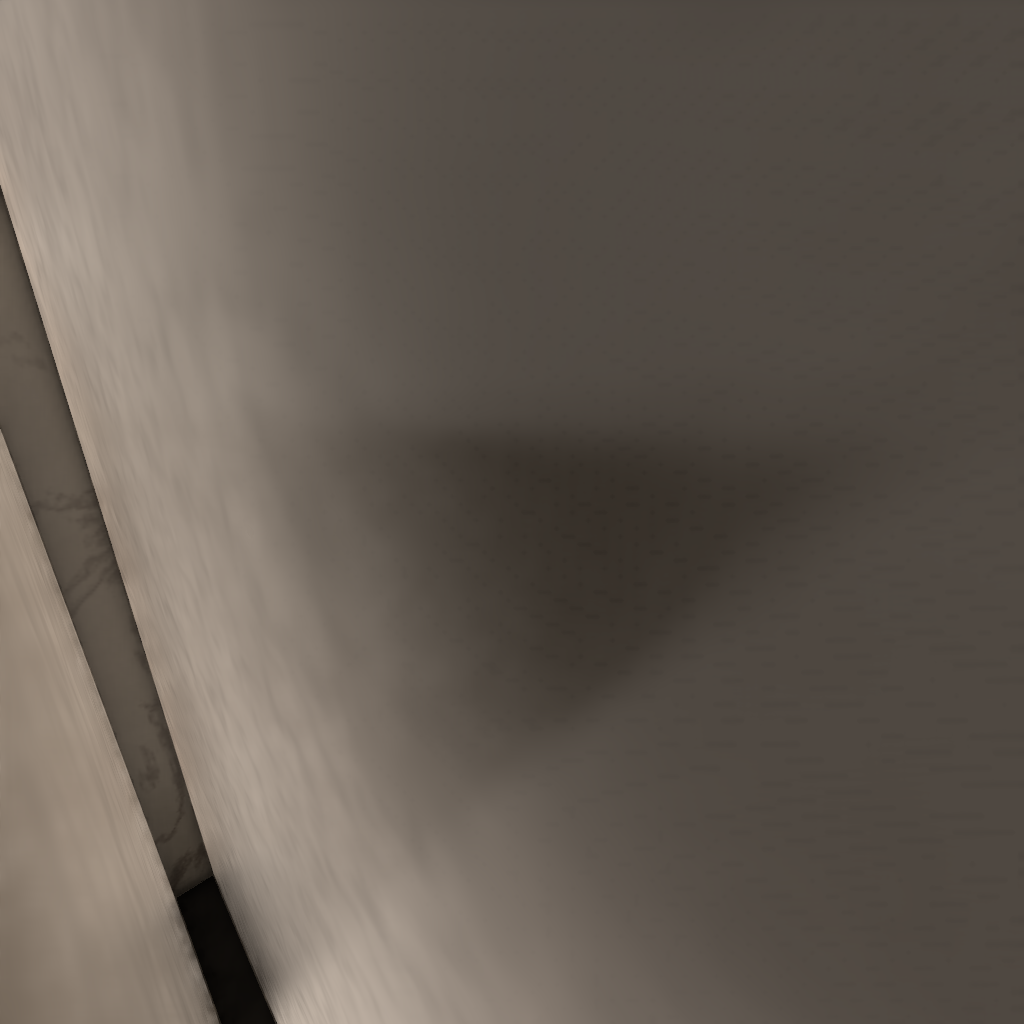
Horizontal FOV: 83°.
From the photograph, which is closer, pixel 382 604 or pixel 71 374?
pixel 382 604

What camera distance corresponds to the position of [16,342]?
561mm

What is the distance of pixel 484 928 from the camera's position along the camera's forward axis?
0.14 metres

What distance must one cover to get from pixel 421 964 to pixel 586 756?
0.15 metres

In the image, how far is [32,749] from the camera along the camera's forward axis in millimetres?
61

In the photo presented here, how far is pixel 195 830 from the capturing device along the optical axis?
3.010 feet

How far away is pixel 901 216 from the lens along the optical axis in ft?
0.14

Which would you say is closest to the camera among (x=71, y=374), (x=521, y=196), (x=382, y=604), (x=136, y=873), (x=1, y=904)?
(x=1, y=904)

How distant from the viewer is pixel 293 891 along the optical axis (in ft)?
1.16

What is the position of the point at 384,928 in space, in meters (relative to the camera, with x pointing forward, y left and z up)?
(0.211, 0.047, -0.153)

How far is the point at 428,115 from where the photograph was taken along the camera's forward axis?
7.6 cm

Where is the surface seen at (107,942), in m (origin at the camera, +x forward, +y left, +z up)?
(0.064, 0.045, -0.048)

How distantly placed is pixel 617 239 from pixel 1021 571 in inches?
1.80

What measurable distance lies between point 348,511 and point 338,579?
0.03m

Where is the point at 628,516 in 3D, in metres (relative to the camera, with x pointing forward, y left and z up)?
(0.069, -0.014, -0.001)

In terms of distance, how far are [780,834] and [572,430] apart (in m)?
0.05

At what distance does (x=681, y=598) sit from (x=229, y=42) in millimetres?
135

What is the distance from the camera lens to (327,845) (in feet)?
0.80

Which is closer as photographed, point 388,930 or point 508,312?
point 508,312

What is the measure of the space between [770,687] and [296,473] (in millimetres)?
126

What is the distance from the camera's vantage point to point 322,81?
0.09 metres

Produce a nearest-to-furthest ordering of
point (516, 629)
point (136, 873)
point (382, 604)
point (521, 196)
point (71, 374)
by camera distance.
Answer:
point (521, 196) → point (516, 629) → point (382, 604) → point (136, 873) → point (71, 374)

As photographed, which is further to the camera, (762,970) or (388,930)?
(388,930)
